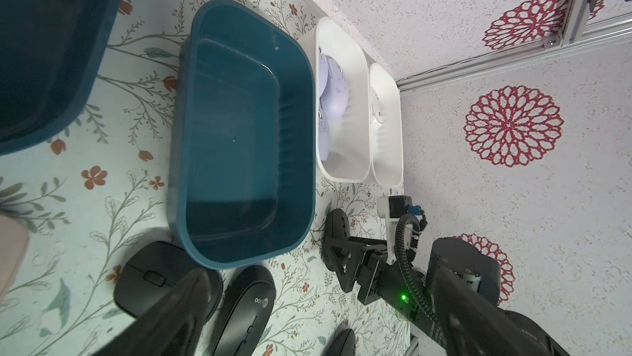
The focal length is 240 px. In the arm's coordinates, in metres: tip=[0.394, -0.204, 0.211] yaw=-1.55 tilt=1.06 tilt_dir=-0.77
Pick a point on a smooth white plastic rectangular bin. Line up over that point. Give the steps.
Smooth white plastic rectangular bin: pixel (346, 166)
Going straight down, the gripper lands at: (178, 240)
Offset right in the picture ≈ 0.286 m
Offset up in the picture ≈ 0.080 m
Picture right, in the arm's axes = (cos(yaw), sin(yaw)) = (cos(-1.55), sin(-1.55)) = (0.021, -1.000)
Picture up, in the arm's axes = (-sin(yaw), cos(yaw)) = (1.000, 0.021)
Move = offset right * picture right + offset up * picture up = 0.286 * (0.021, -1.000) + 0.080 * (1.000, 0.021) = (0.086, -0.284) m
Goal = tip + move = (0.394, -0.204) + (0.086, -0.284) = (0.480, -0.488) m
Length of the move = sqrt(0.086^2 + (-0.284)^2) = 0.297 m
Lined up before the move (within 0.02 m)? 0.297 >= 0.02, so no
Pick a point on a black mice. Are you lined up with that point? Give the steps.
Black mice: pixel (249, 297)
Going straight down, the gripper lands at: (178, 240)
Offset right in the picture ≈ 0.098 m
Offset up in the picture ≈ -0.076 m
Picture right, in the arm's axes = (cos(yaw), sin(yaw)) = (cos(-1.55), sin(-1.55)) = (0.021, -1.000)
Picture up, in the arm's axes = (-sin(yaw), cos(yaw)) = (1.000, 0.021)
Move = offset right * picture right + offset up * picture up = 0.098 * (0.021, -1.000) + (-0.076) * (1.000, 0.021) = (-0.074, -0.100) m
Goal = tip + move = (0.394, -0.204) + (-0.074, -0.100) = (0.320, -0.304) m
Length of the move = sqrt((-0.074)^2 + (-0.100)^2) = 0.124 m
Lined up (within 0.02 m)? 0.124 >= 0.02, so no
